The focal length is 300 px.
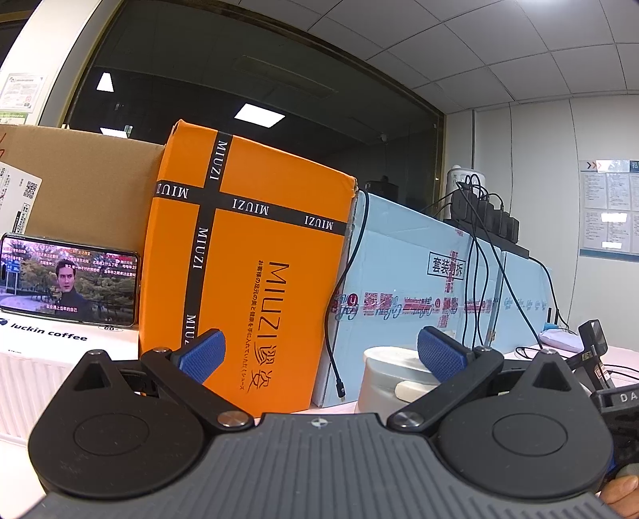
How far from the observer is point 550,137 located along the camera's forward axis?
1.936 m

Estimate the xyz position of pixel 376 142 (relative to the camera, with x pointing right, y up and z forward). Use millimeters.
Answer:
(740, 1571, 3705)

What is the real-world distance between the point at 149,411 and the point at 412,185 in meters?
3.503

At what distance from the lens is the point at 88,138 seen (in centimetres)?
22.6

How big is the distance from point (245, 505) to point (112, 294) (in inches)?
11.11

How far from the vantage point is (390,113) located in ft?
9.953

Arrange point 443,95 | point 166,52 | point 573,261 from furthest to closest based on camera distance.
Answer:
point 443,95 → point 166,52 → point 573,261

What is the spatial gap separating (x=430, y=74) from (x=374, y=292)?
108.79 inches

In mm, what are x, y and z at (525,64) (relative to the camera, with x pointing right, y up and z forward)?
(1677, 1606, 1604)

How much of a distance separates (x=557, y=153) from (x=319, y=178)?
2759mm

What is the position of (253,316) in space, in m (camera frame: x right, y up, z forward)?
(-0.067, -0.055, 0.293)

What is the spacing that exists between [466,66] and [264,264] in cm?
272.8

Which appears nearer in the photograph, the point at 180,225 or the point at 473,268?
the point at 180,225

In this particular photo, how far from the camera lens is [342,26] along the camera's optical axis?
6.061ft

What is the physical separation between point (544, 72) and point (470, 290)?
248.4 centimetres

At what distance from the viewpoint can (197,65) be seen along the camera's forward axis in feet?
7.544

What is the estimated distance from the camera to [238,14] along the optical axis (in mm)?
1696

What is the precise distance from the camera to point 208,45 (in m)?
2.020

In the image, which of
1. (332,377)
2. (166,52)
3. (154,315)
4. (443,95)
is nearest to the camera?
(154,315)

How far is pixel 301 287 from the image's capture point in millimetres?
322

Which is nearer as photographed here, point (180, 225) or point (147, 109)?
point (180, 225)

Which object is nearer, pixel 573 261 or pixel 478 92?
pixel 573 261

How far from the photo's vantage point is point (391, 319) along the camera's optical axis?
1.382 ft
